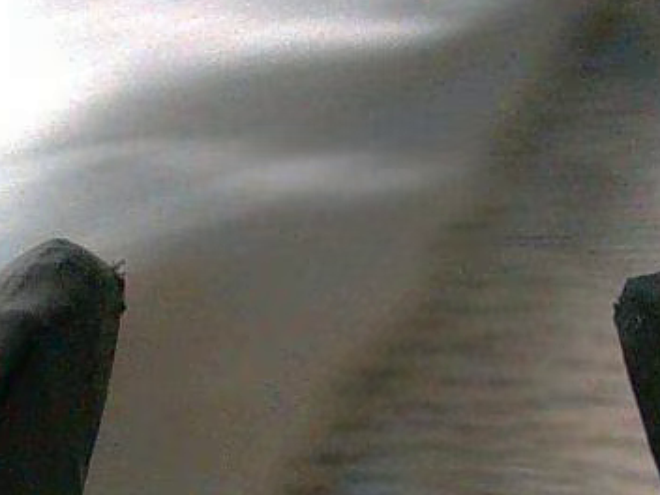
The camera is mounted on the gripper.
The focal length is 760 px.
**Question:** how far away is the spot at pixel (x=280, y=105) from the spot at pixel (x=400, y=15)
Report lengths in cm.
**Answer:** 6

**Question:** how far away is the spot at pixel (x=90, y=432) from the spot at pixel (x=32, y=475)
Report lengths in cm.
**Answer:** 2

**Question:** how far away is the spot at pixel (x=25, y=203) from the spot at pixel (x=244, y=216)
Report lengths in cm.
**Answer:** 4

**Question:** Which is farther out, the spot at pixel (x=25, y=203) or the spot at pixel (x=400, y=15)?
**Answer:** spot at pixel (x=400, y=15)

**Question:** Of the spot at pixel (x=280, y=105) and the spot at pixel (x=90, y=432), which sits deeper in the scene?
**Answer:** spot at pixel (x=280, y=105)

